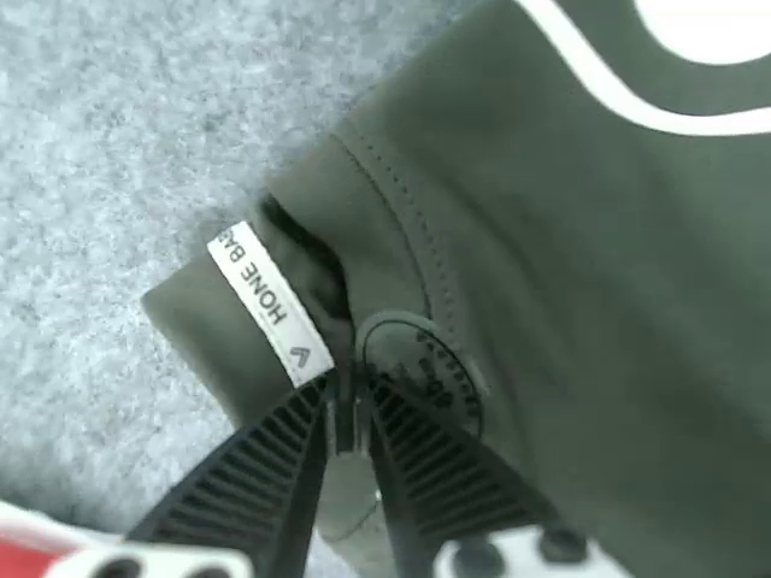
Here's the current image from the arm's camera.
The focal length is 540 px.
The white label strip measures 0.011 m across.
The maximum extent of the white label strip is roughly 0.040 m.
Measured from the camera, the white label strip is 0.127 m away.
